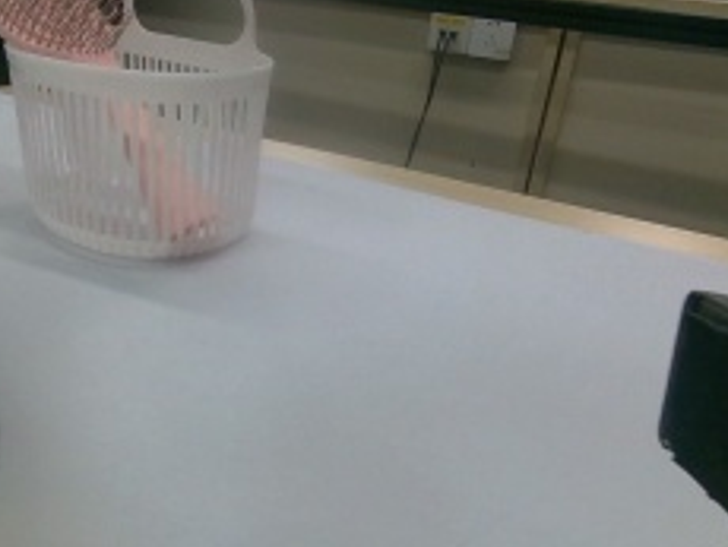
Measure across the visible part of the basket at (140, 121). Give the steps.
Physical span: about 12.3 cm
Edges: (21, 125), (268, 87)
Apparent span = sqrt((268 - 21)^2 + (125 - 87)^2) = 250 px
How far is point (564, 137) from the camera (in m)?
1.439
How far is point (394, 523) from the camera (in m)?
0.204
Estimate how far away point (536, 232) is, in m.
0.399
